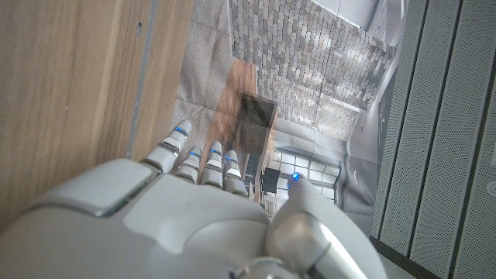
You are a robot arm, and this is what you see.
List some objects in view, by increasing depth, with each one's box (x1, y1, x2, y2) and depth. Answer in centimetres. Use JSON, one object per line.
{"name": "gray perforated panel", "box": [381, 0, 460, 256], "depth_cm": 119.8}
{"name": "gray perforated panel", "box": [371, 1, 426, 238], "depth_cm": 134.2}

